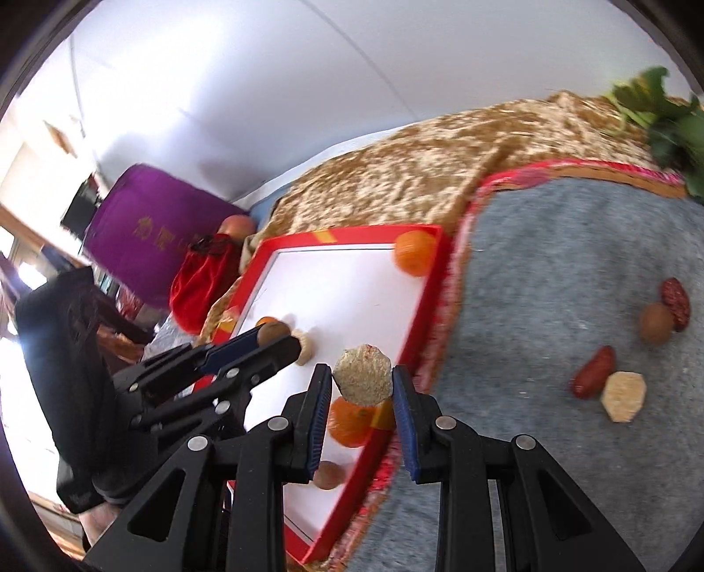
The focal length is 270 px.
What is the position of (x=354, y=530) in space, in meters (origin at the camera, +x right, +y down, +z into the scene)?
(-0.003, 0.147, 0.127)

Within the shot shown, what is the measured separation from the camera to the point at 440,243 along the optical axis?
0.173m

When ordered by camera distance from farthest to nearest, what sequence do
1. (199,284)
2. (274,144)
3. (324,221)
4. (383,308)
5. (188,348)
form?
(274,144)
(199,284)
(324,221)
(383,308)
(188,348)

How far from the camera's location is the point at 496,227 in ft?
0.518

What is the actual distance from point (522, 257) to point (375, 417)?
0.432ft

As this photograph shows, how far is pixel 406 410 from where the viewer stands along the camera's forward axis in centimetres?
8.7

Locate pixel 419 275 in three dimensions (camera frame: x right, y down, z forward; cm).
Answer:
(4.4, -1.9, 19.2)

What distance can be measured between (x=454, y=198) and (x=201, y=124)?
0.549 meters

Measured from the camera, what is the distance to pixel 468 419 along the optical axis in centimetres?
13.5

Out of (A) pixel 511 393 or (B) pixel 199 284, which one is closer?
(A) pixel 511 393

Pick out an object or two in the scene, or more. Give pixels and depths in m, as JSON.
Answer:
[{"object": "pale chunk", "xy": [362, 375], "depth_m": 0.117}]

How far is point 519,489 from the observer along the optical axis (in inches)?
1.95

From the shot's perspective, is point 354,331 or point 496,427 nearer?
point 496,427

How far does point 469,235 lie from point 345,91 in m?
0.279

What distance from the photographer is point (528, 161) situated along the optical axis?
15.7 cm

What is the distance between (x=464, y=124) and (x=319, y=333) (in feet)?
0.876

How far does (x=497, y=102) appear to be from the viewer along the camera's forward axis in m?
0.215

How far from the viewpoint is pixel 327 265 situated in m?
0.277
